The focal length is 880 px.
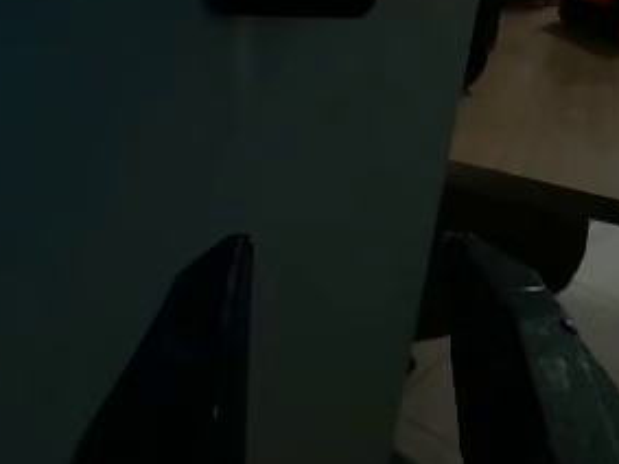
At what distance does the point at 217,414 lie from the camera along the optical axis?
0.08 m

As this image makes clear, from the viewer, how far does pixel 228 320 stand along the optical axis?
9.0 centimetres

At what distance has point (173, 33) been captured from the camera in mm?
291

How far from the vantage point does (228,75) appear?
0.32m

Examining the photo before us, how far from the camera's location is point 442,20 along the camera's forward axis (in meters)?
0.44

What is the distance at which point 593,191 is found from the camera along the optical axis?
56.3cm

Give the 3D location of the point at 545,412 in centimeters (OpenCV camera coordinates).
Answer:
(2.0, 1.5, 7.5)

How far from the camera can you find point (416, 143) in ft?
1.56

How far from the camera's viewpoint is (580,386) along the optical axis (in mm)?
78

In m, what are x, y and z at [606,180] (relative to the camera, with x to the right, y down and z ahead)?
(0.194, -0.034, 0.576)

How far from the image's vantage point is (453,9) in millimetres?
447
